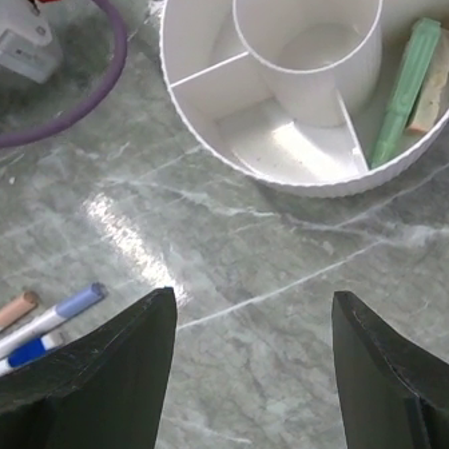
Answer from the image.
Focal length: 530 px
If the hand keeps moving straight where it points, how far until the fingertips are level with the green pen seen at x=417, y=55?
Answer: The forward distance from the fingertips along the approach axis to the green pen seen at x=417, y=55 is 15.8 cm.
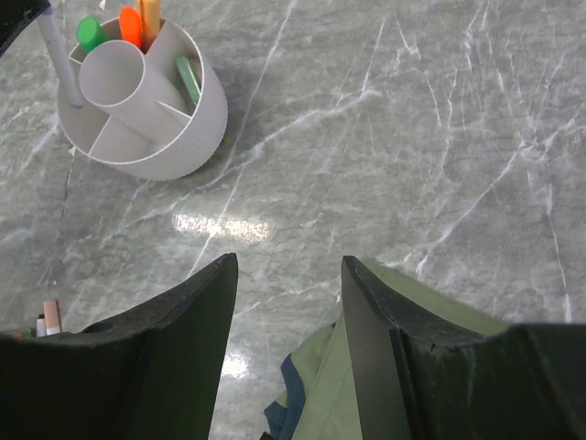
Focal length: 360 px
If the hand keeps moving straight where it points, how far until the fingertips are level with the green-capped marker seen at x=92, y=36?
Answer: The forward distance from the fingertips along the approach axis to the green-capped marker seen at x=92, y=36 is 23.5 cm.
